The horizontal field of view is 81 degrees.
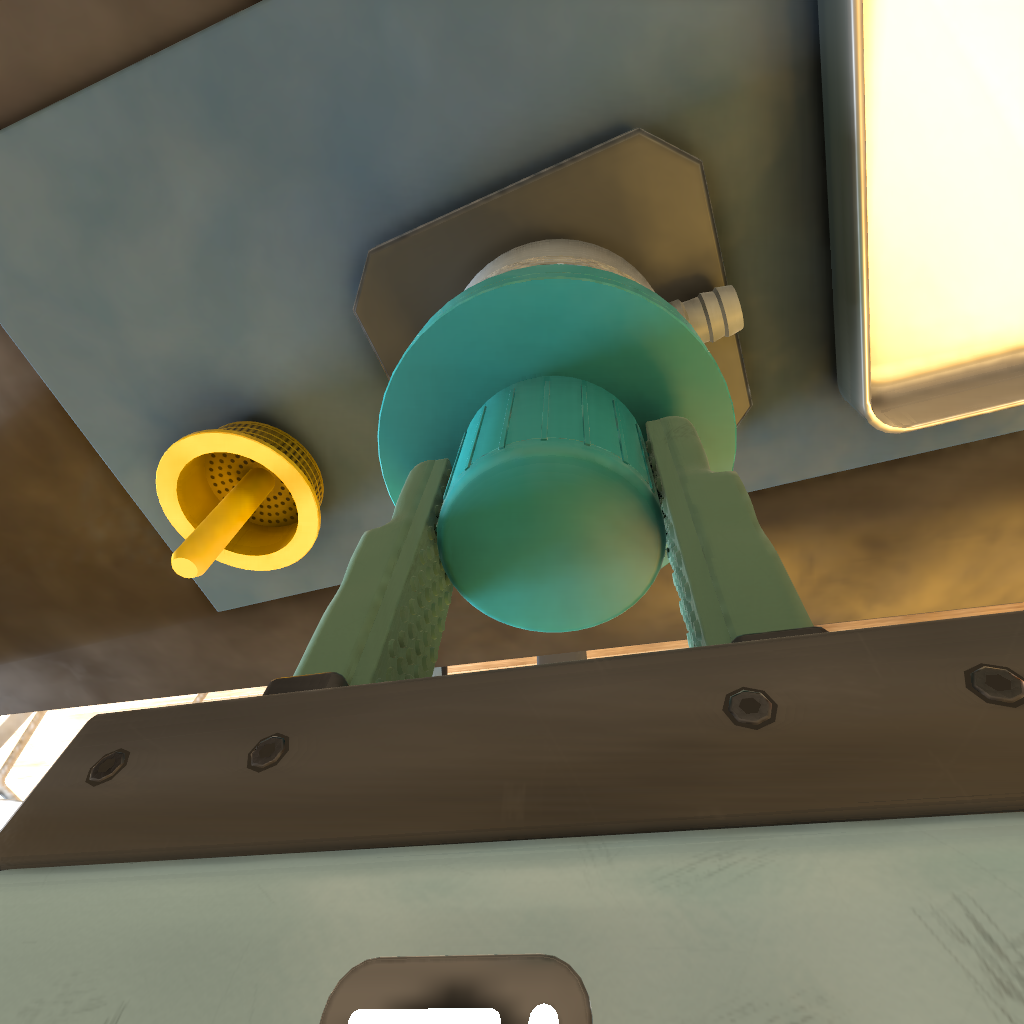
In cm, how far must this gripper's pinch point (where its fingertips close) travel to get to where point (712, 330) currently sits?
8.6

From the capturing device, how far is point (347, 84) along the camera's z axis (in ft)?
0.647

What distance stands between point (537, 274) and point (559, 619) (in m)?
0.078

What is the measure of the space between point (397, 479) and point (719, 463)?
0.085 metres

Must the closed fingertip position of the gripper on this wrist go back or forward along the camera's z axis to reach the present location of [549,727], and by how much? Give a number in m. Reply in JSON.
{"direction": "back", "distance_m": 0.092}

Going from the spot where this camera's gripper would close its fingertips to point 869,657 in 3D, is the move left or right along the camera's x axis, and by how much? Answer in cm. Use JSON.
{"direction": "right", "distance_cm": 2.4}

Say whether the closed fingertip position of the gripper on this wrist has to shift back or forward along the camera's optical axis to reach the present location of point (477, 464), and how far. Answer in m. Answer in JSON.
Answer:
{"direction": "back", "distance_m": 0.035}

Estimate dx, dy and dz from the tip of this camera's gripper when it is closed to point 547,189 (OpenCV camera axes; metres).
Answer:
(0.002, -0.096, 0.045)

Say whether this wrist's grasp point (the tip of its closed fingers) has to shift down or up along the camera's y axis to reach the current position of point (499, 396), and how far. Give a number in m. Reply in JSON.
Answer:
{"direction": "up", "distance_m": 0.018}

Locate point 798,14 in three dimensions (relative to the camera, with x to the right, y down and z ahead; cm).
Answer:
(8.6, -14.9, 18.0)

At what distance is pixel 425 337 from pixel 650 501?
0.218 ft

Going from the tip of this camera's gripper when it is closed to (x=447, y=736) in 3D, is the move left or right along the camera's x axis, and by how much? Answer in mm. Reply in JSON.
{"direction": "left", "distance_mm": 17}

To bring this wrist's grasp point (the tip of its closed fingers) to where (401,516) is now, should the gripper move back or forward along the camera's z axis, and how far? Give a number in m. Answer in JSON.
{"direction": "back", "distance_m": 0.022}

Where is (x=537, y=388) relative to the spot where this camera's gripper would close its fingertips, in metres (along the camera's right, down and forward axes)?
(-0.004, -0.019, -0.014)

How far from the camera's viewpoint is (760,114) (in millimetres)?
193

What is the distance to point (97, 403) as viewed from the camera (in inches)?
10.53

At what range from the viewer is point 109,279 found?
0.779ft

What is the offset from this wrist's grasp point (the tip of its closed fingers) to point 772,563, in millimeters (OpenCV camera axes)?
(29, 17, -62)

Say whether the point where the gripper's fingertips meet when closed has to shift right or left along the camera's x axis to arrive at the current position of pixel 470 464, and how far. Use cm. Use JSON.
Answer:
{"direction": "left", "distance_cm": 1.8}

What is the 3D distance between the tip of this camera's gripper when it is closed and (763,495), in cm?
16.3
